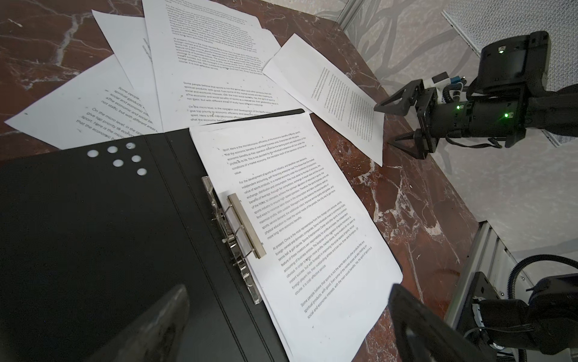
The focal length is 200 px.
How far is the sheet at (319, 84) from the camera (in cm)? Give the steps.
Real size: about 29.5 cm
Edge pixels: (277, 51), (382, 135)
Size in pixels = sqrt((382 - 277)^2 + (135 - 51)^2) = 134 px
Depth = focal length * real size / size in pixels = 200 * 29.5 / 134 = 44.0 cm
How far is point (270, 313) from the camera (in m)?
0.204
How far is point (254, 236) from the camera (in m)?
0.207
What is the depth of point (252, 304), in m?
0.201
